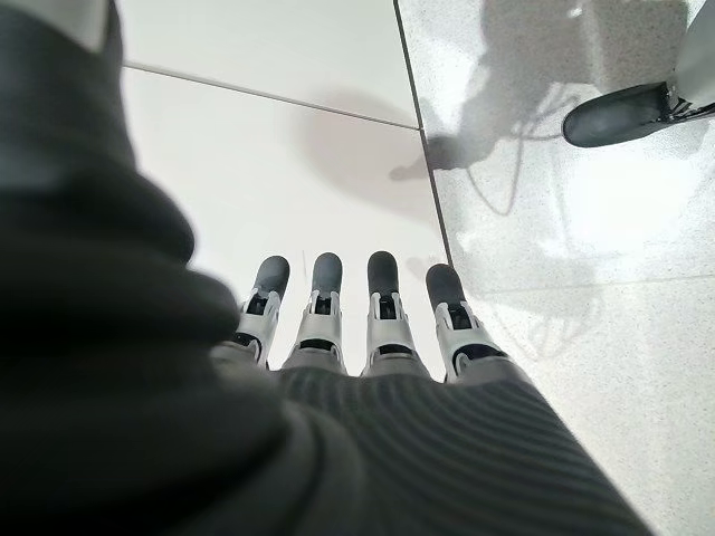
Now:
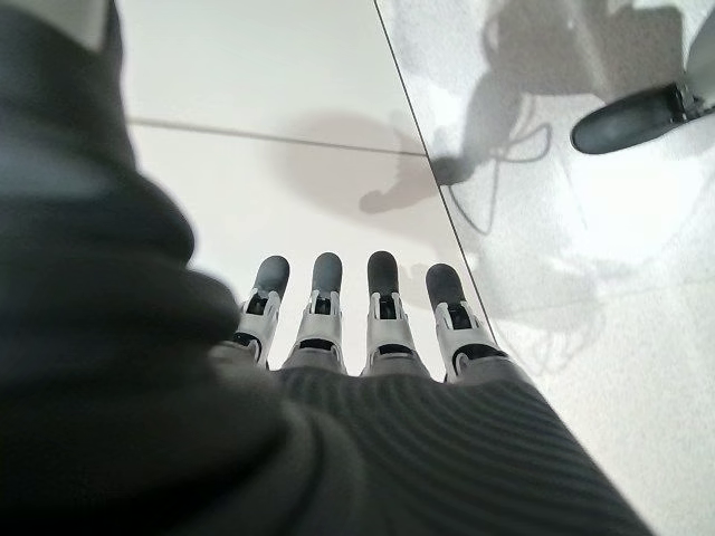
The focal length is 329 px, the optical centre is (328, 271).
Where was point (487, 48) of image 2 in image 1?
[493, 23]
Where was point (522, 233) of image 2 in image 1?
[503, 218]
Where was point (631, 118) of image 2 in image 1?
[620, 114]
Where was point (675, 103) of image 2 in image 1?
[664, 102]
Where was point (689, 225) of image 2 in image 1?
[662, 225]
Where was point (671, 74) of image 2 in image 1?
[667, 72]
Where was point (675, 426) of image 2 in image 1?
[620, 411]
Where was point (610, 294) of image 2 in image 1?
[577, 284]
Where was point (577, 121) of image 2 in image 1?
[569, 110]
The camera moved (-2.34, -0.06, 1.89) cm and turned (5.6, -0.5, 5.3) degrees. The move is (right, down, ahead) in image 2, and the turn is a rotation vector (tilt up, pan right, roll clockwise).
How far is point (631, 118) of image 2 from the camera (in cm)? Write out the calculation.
Match in image 1: (620, 114)
Lens distortion: small
With the camera's turn undone = (620, 114) rotated by (-5.6, 0.5, -5.3) degrees = (598, 126)
Shift in x = 598 - 631 = -33 px
Pixels from centre = 598 - 328 = 270 px
Depth = (focal length · move right - pixels from centre · move ahead) / shift = (329 · (-2.34) - 270 · 1.89) / (-33) = (-769.86 - 510.3) / (-33) = -1280.16 / (-33) = 38.8 cm
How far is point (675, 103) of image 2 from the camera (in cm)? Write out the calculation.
Match in image 1: (664, 102)
Lens distortion: too large to triangulate
Depth ≈ 34.9 cm
